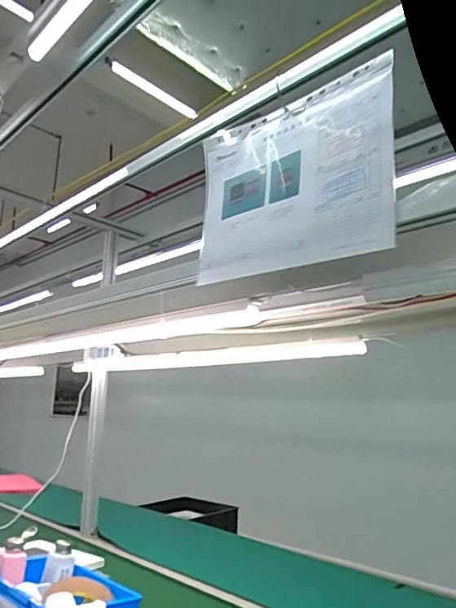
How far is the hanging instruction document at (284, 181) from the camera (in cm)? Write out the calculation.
Edges: (391, 50), (198, 285)
Physical size ~ 38.1 cm
Size in pixels = sqrt((391 - 198)**2 + (285 - 50)**2) = 304 px
Focal length ~ 470 px
Distance = focal length * physical size / size in pixels = 470 * 38.1 / 304 = 58.9 cm
